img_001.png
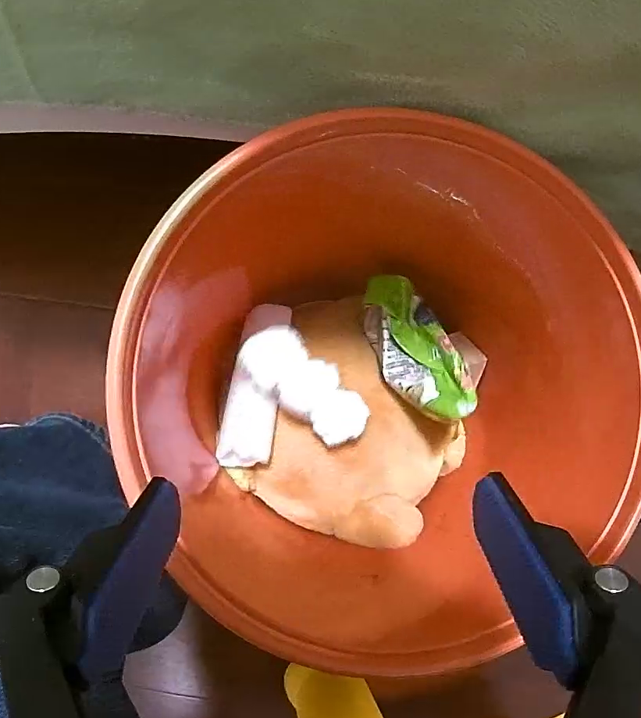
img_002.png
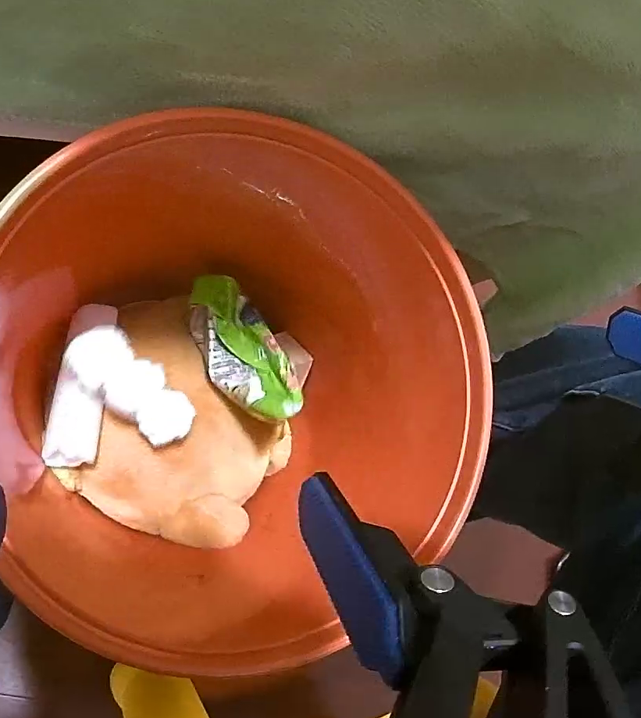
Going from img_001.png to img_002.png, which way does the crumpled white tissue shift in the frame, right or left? Left
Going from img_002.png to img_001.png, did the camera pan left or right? Left
